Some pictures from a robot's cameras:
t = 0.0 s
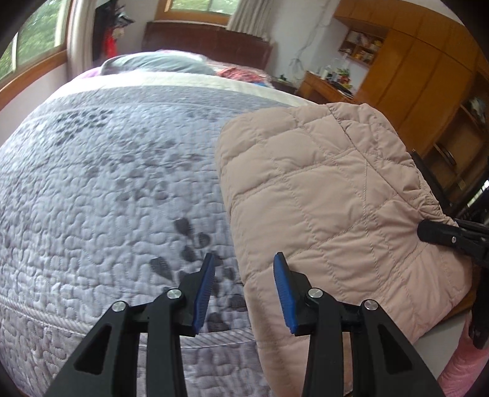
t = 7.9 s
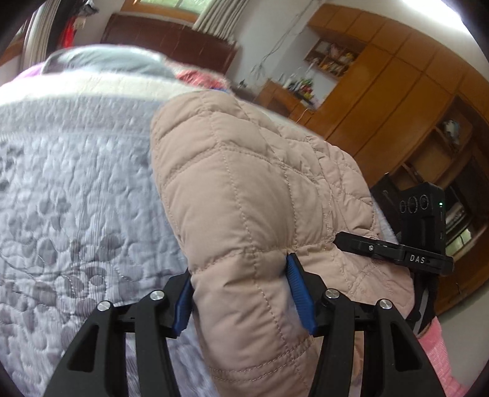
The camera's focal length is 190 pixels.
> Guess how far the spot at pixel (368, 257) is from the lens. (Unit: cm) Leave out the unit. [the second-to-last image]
11.8
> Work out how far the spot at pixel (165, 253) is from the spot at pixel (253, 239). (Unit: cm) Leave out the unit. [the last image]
10.2
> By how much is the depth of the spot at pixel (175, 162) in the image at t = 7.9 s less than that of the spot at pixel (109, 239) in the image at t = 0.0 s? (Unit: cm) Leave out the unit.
5.5
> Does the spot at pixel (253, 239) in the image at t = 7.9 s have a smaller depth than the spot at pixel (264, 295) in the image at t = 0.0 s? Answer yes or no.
Yes.
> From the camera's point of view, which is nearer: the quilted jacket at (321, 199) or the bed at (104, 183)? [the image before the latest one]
quilted jacket
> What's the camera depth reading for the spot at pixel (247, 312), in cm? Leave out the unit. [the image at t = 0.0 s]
18.8
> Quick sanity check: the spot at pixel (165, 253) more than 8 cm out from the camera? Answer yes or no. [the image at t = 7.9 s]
Yes.
